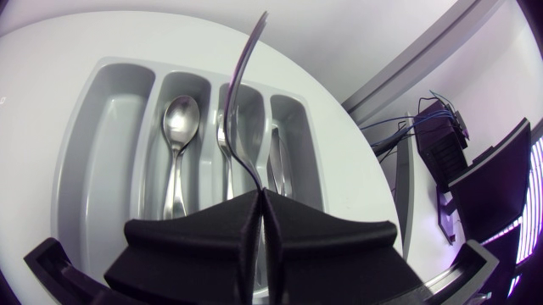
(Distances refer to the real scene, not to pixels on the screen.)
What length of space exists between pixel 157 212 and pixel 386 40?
0.749 metres

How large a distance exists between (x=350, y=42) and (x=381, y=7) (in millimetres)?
166

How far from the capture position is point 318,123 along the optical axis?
0.357 metres

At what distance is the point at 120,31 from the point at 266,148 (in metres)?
0.348

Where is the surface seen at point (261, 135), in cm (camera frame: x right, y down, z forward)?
(-0.2, -0.8, 22.3)

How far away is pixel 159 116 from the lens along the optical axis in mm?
200

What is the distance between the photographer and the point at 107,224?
13.4 centimetres

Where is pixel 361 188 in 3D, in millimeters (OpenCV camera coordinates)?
(187, 88, 331)

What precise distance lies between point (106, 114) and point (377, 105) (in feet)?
1.669

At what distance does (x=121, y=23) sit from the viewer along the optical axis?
25.0 cm

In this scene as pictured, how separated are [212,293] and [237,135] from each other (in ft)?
0.736

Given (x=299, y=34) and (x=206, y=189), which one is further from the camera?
(x=299, y=34)

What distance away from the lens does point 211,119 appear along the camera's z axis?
19.4cm

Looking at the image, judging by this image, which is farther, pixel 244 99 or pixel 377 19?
pixel 377 19

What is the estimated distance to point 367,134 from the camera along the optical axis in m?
0.943

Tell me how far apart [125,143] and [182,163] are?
0.075 m

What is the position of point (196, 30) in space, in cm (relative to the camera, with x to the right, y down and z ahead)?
(-13.7, -22.8, 32.8)

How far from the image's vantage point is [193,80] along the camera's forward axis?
8.04 inches

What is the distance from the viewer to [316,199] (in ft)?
0.711

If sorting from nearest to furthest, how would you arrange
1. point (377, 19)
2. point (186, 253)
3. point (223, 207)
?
1. point (186, 253)
2. point (223, 207)
3. point (377, 19)

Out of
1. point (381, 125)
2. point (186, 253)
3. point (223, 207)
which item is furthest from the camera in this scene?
point (381, 125)

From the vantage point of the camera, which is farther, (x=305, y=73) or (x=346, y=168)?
(x=305, y=73)

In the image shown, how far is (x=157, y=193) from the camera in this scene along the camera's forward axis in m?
0.177
